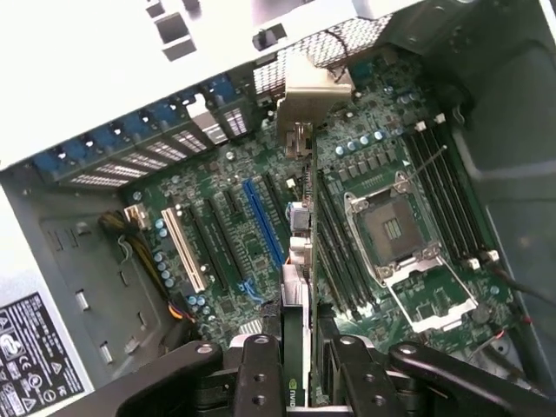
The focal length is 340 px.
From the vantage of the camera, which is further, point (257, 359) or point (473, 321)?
point (473, 321)

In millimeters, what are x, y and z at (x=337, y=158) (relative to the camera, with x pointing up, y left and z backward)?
(54, -60, -339)

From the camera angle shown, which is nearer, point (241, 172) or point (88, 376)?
point (88, 376)

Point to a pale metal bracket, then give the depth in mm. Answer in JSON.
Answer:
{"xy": [307, 88], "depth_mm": 115}

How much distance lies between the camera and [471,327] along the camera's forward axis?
34.5 centimetres

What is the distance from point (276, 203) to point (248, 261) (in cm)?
6.4

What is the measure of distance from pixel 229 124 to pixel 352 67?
0.138 metres

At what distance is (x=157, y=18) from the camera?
307 millimetres

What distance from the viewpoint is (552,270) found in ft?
0.926

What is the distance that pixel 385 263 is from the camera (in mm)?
339

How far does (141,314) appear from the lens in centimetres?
28.8

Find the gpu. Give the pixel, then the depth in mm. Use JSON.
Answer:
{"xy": [295, 296], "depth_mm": 145}

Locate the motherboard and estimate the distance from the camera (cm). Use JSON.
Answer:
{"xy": [227, 260], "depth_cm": 33.9}

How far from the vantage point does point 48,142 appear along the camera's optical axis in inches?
7.42

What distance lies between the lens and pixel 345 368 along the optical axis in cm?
8.9

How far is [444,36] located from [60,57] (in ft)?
1.191

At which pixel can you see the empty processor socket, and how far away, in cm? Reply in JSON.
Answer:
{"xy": [392, 231], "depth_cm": 34.2}

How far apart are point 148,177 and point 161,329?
146mm

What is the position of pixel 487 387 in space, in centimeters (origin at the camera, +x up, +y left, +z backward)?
(-4.2, -5.0, -8.1)

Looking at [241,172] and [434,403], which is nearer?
[434,403]

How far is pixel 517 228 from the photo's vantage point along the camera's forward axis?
304 mm
